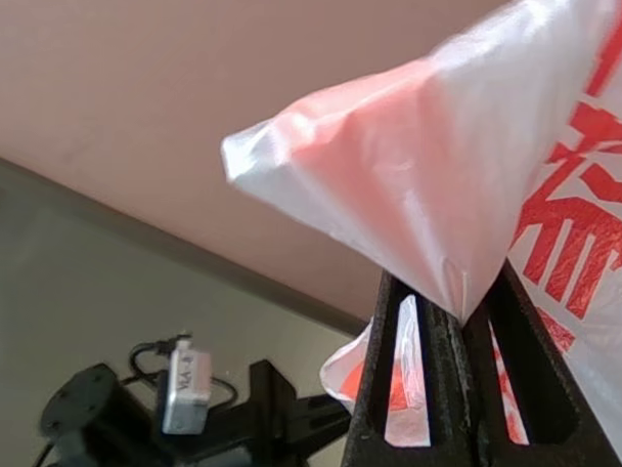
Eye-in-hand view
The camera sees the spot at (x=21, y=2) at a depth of 0.443 meters.
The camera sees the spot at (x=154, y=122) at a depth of 0.493 meters.
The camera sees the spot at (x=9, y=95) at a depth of 0.470 meters.
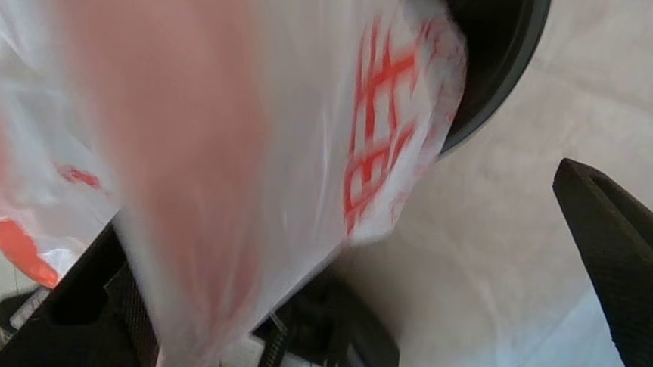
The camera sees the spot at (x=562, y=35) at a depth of 0.518 meters.
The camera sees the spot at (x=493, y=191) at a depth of 0.630 meters.
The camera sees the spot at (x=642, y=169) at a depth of 0.563 meters.
